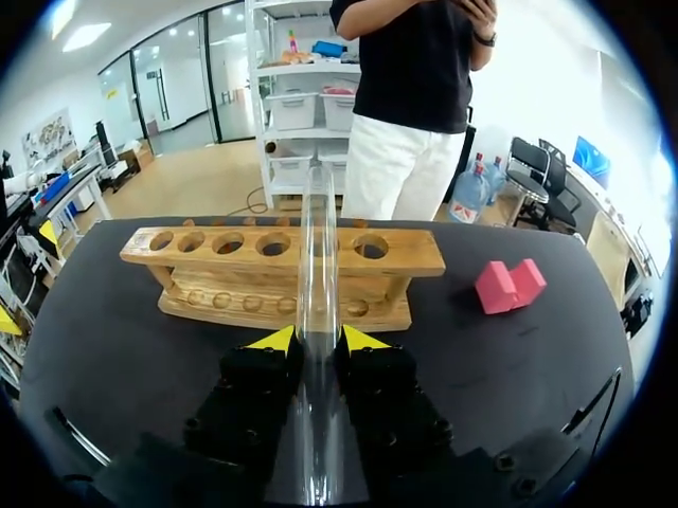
point (x=348, y=68) vs point (x=249, y=125), which is further away
Tell me briefly. I think point (x=249, y=125).
Which has more distance from the camera: point (x=163, y=207) or point (x=406, y=218)? Tell me briefly. point (x=163, y=207)
In this picture, how far from the camera is point (x=158, y=266)? A rough figure will do. Tell me briefly. About 151 millimeters.
Can you tell how far point (x=482, y=135) is from the camera? A rough figure will do. Tell me briefly. 1469 millimeters.
how far away is point (x=409, y=267) from the camera in this shot
A rough figure will do. Tell me briefly. Depth: 121 millimeters.
